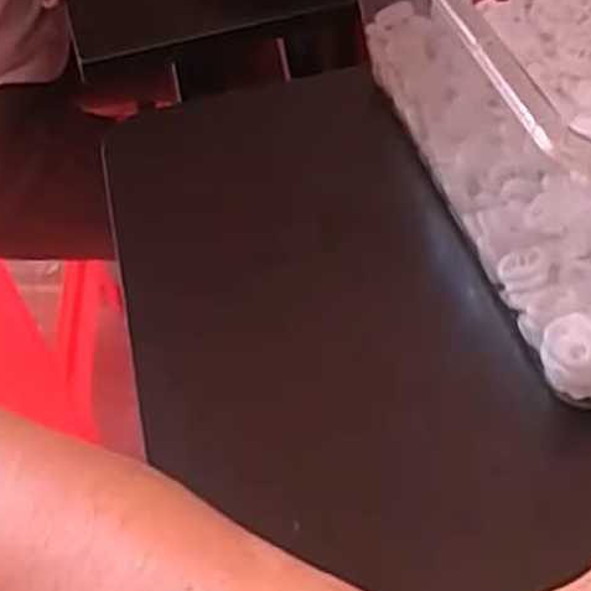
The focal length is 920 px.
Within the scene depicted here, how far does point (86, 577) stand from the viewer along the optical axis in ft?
0.867

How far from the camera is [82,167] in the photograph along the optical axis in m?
0.823

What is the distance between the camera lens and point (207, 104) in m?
0.513

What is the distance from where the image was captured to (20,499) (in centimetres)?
28.6

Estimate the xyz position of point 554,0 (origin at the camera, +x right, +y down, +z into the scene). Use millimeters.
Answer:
(144, -165, 491)

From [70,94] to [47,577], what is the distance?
0.645 meters

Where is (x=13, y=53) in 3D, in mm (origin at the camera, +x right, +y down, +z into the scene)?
(-260, -224, 833)

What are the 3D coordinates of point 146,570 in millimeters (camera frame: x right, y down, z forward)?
(-39, 72, 258)

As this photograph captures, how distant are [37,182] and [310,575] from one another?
645 millimetres

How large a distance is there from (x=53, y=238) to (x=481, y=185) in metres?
0.560

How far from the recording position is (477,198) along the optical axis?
400mm

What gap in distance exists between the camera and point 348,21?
0.834 meters

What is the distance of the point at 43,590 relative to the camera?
0.879 ft

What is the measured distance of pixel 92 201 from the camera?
832 millimetres

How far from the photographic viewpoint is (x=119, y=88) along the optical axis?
31.87 inches

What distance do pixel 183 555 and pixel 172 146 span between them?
0.975 feet
